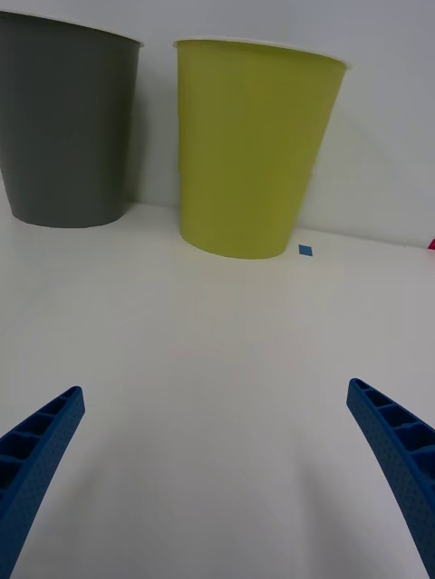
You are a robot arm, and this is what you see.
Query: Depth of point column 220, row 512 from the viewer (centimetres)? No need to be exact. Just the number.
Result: 17
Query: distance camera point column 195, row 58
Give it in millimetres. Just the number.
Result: 363
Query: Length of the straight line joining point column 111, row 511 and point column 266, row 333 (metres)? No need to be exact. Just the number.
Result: 0.19
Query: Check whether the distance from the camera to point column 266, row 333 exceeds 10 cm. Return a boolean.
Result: True
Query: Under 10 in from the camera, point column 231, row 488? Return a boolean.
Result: True
